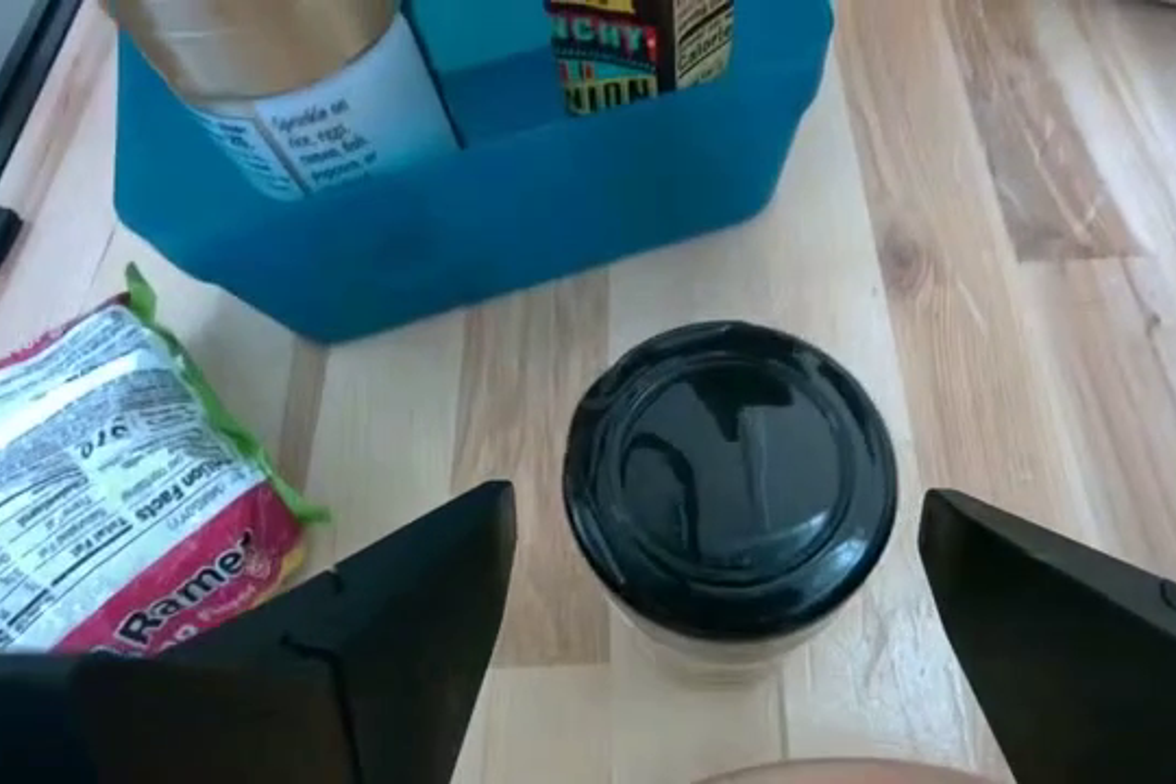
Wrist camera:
The black lid seen at [730, 471] — depth (centimetres)? A rough figure will do. Spell it out.

Nine centimetres.

How wide is the black lid seen at [730, 471], so I know how far to open the claw (centimetres)? A rough figure will do. Spell it out.

Four centimetres.

